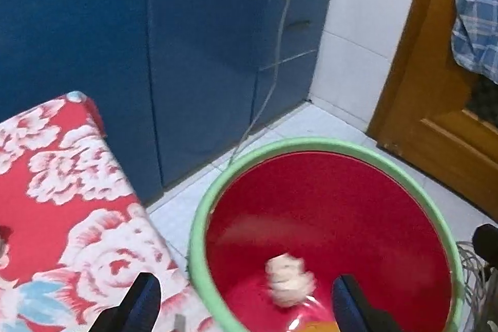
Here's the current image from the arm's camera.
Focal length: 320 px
In this photo, the way the crumpled white paper ball near x=289, y=281 must go, left or right, to reach the red floral cloth near x=92, y=215 is left.
In this shot, the vertical image direction of the crumpled white paper ball near x=289, y=281 with respect to the red floral cloth near x=92, y=215 is down.
To place the crumpled white paper ball near x=289, y=281 at the green-rimmed bin near x=200, y=255, the robot would have to move it horizontally to the left in the image.
